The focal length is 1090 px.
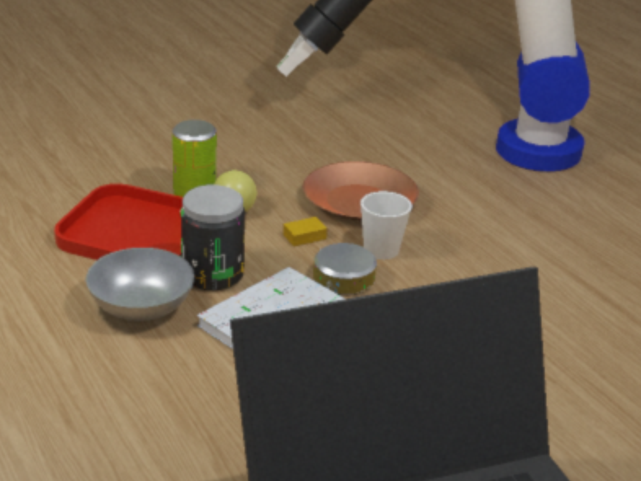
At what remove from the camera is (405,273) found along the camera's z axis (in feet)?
5.039

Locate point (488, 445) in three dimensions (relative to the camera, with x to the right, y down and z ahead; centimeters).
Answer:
(18.1, 22.3, 119.2)

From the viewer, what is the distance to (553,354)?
1396 mm

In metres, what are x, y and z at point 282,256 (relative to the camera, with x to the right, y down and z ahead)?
(-0.054, 0.024, 1.554)

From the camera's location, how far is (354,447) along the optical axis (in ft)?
3.728

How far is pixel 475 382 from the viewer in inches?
46.38

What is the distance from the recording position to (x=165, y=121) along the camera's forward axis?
1.908 metres

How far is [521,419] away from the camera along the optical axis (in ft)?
3.947

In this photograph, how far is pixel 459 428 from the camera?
117.7cm

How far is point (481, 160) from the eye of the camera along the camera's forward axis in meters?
1.837

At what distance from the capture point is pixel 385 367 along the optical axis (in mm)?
1139
